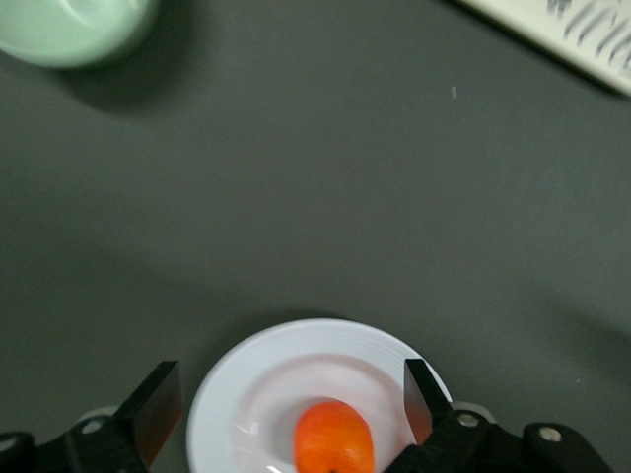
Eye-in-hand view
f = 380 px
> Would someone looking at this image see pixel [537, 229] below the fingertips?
no
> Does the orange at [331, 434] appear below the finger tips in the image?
yes
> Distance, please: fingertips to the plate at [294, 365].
approximately 0.154 m
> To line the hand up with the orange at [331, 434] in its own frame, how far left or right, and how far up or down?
0.020 m to the right, 0.093 m down
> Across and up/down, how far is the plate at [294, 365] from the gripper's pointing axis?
0.010 m to the left, 0.052 m down
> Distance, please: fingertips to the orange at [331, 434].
approximately 0.148 m
